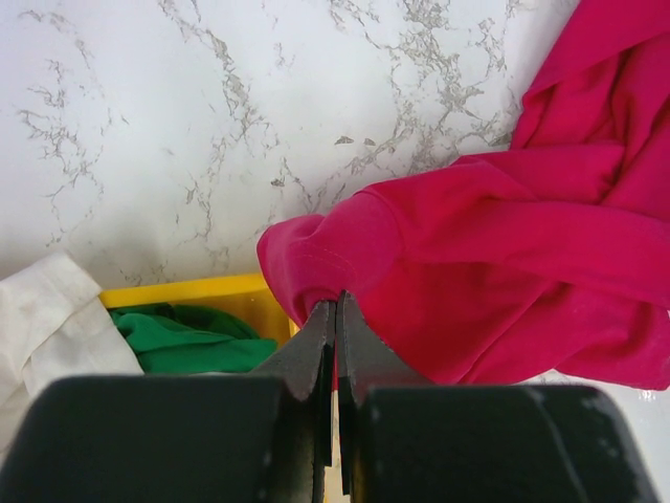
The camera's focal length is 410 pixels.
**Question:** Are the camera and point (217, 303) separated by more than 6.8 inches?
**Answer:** yes

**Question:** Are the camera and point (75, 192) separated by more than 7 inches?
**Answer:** yes

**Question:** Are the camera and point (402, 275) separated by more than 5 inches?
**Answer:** yes

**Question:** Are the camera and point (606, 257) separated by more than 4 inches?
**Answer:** yes

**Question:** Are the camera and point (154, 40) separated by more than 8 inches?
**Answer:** yes

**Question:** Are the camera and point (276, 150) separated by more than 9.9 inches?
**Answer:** yes

